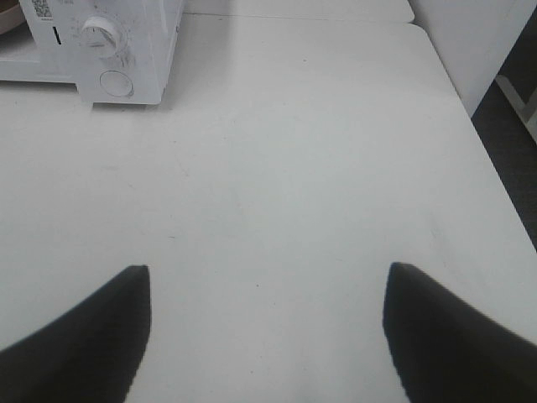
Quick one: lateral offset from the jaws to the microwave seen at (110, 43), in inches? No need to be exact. Left: 6in
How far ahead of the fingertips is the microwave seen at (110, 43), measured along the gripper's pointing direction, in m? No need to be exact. 0.35m
